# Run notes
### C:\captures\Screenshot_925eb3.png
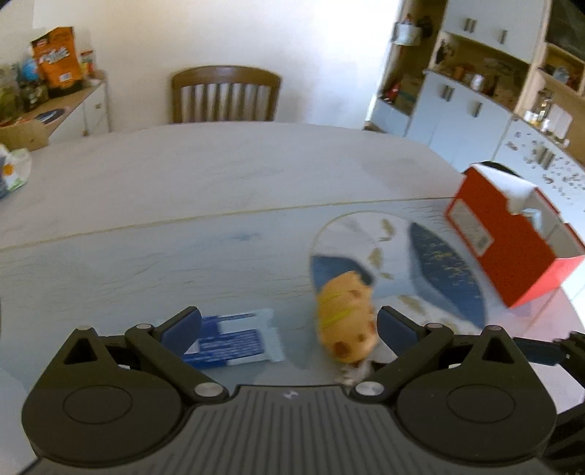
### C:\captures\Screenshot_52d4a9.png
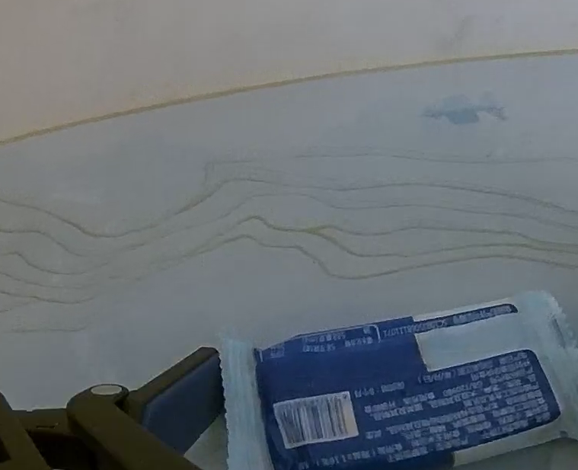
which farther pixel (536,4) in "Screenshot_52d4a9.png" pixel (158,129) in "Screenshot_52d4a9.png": Pixel (536,4) in "Screenshot_52d4a9.png".
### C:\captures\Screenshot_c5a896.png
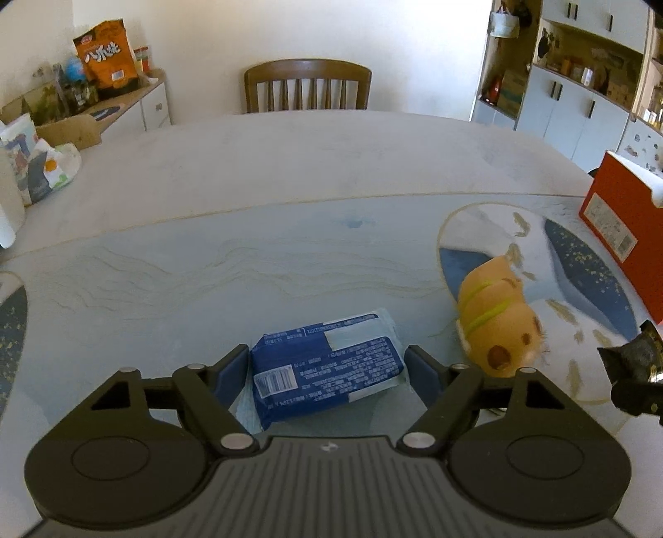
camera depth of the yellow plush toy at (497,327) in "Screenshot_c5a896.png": 148 millimeters.
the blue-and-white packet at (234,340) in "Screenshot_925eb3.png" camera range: 203 millimeters.
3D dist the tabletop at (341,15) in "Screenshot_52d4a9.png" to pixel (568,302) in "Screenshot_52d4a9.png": 208 millimeters.
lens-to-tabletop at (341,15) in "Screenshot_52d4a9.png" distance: 302 millimeters.
